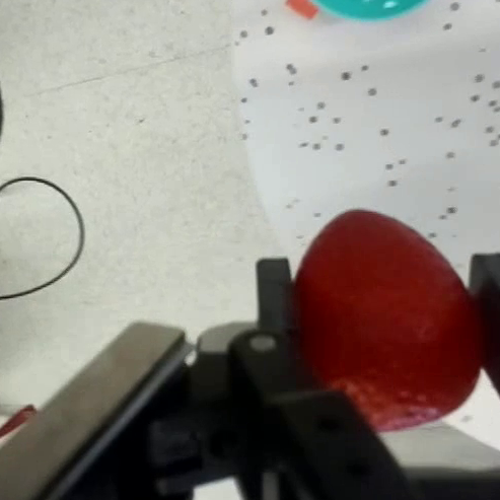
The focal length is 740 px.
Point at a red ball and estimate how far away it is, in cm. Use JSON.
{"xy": [387, 320], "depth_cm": 15.2}
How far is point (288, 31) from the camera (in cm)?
29.7
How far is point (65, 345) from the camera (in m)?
1.114
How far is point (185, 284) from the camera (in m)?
1.018
